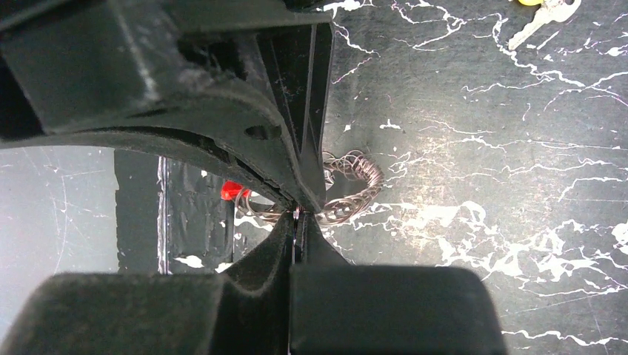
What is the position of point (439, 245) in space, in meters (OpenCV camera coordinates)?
(0.105, 0.054, 0.269)

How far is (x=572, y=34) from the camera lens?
9.04 inches

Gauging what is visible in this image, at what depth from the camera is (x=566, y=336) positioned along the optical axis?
0.26 m

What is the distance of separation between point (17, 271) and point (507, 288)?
50.7cm

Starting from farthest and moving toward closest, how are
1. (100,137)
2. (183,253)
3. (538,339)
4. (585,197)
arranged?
(183,253) > (538,339) > (585,197) > (100,137)

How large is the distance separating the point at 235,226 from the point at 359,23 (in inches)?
8.13

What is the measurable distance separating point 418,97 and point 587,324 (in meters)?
0.23

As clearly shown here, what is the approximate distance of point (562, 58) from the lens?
233mm

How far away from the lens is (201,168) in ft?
0.33

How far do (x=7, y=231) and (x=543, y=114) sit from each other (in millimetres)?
540

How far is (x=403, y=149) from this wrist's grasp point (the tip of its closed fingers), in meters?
0.15

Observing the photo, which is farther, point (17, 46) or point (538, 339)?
point (538, 339)

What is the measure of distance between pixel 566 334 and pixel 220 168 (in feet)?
1.03

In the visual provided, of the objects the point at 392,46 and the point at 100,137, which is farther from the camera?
the point at 392,46

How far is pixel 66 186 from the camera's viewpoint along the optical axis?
1.085ft

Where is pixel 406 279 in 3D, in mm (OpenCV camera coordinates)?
(10, 10, 33)

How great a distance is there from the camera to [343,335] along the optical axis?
0.03 m

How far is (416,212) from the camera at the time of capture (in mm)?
269

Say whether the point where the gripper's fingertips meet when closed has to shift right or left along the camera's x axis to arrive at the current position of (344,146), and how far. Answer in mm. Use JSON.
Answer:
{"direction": "right", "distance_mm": 33}

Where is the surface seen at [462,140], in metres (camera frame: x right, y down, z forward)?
(0.117, -0.032, 0.254)

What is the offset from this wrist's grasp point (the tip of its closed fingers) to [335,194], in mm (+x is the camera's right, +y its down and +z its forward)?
(26, -5, 128)

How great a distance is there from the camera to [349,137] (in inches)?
10.62

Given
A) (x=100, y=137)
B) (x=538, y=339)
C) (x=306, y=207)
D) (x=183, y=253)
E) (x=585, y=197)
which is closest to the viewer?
(x=100, y=137)

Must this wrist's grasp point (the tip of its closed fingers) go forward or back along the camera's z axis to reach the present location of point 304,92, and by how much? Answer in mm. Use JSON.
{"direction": "back", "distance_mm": 45}

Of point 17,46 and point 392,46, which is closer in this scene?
point 17,46

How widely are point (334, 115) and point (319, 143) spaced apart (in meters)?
0.14

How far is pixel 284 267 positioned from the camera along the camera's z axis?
0.08 metres
